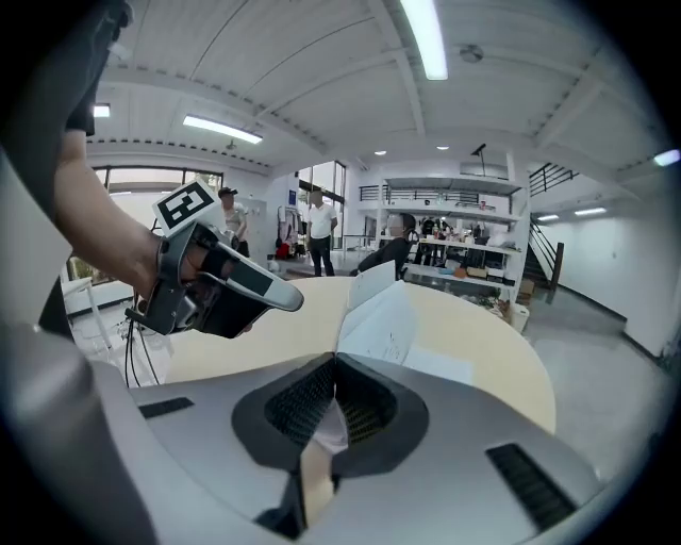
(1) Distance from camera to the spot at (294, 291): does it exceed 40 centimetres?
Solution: no
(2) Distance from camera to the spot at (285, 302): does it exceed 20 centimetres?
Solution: no
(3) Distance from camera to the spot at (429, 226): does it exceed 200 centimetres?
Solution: yes
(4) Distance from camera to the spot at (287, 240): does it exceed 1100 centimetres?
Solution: no
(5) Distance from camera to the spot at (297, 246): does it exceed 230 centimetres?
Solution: yes
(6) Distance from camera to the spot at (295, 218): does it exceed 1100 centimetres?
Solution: no
